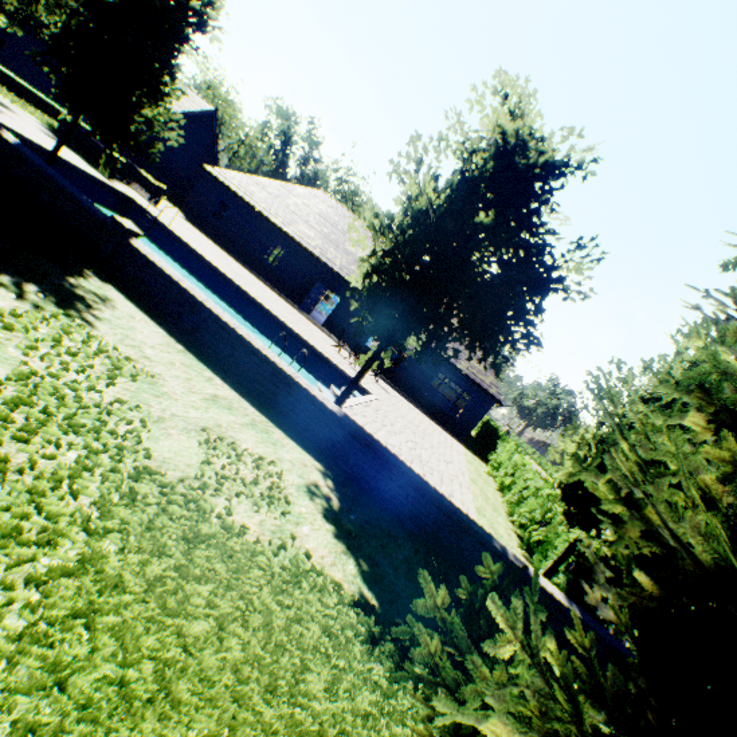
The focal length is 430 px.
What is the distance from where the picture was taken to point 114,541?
10.9 feet

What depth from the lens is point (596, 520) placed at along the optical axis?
785cm

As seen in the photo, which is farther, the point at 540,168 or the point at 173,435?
the point at 540,168

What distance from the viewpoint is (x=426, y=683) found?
10.5 feet

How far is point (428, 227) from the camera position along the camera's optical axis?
26.5 feet

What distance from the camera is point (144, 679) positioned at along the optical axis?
101 inches

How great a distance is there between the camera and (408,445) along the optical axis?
14.2m

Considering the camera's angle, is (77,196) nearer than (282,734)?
No

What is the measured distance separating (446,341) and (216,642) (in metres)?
6.21

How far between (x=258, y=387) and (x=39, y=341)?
371cm

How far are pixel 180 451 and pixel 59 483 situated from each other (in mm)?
1614

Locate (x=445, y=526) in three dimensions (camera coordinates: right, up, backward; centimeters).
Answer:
(140, -288, -759)

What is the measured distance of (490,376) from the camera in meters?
27.6

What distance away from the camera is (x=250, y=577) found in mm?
3857

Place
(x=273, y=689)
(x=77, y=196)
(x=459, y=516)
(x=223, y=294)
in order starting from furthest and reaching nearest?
(x=223, y=294) > (x=77, y=196) > (x=459, y=516) > (x=273, y=689)

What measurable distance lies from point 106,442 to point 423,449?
1223 centimetres

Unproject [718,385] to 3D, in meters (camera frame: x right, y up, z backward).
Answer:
(2.00, -0.10, -2.36)

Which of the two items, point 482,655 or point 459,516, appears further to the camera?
point 459,516

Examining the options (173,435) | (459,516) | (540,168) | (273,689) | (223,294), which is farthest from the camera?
(223,294)

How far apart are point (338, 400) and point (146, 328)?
380 centimetres

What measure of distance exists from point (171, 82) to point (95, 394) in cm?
973

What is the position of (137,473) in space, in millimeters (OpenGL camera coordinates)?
(-2214, -1016, -4190)

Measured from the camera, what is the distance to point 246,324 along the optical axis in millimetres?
19400
